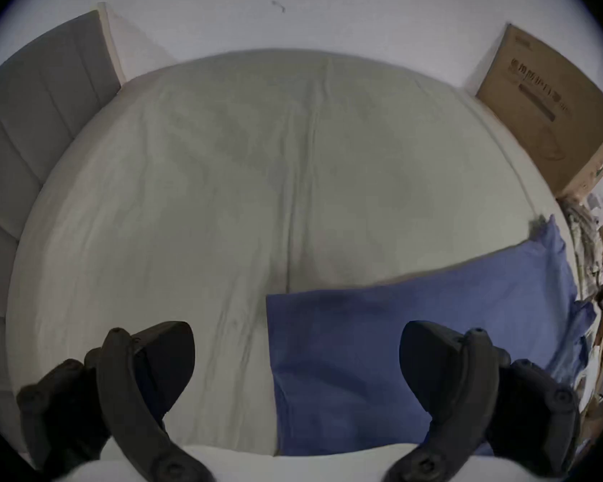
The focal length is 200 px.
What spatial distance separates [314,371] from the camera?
0.128 meters

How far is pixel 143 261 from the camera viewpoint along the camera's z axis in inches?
6.00

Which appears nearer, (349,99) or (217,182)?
(217,182)

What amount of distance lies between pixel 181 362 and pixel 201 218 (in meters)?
0.139

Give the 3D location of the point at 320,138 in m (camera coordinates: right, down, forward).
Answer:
(0.025, -0.131, 0.239)

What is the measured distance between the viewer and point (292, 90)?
1.003ft

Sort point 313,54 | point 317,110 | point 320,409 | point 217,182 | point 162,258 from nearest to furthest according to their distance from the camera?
point 320,409
point 162,258
point 217,182
point 317,110
point 313,54

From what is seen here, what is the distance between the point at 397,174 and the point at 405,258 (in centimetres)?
11.1

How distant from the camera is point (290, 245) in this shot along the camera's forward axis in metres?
0.171

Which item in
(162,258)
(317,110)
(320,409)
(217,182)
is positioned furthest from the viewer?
(317,110)

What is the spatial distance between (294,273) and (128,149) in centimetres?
31.9

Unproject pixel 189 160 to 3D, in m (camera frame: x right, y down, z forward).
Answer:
(-0.135, -0.096, 0.209)

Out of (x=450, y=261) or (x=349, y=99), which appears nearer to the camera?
(x=450, y=261)

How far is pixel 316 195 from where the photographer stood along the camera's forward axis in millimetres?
196

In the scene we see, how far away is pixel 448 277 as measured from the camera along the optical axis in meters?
0.166

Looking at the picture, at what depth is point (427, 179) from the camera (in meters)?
0.224

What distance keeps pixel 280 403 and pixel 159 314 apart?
11.6cm

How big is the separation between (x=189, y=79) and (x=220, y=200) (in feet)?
1.434

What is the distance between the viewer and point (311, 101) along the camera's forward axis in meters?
0.287

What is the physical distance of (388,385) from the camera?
124 mm

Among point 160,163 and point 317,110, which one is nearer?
point 160,163

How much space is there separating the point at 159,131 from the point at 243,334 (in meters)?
0.320

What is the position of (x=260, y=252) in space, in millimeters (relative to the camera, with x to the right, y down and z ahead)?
(-34, 10, 166)
